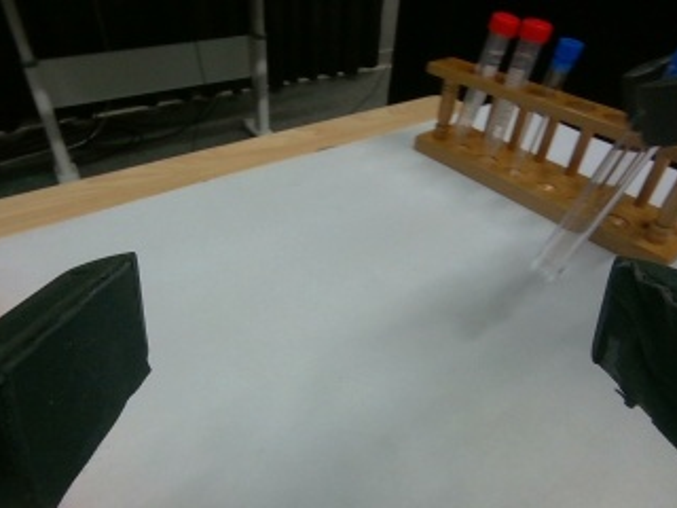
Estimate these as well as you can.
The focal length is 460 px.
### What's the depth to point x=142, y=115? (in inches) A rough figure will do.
79 inches from the camera.

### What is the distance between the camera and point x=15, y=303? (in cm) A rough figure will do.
Maybe 27 centimetres.

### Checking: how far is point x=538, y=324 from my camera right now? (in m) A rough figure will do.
I'd estimate 0.28 metres.

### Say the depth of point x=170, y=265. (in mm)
The camera is 305 millimetres from point x=170, y=265.

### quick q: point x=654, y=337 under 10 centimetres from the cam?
Yes

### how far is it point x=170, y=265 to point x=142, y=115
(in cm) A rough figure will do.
Looks like 196 centimetres.

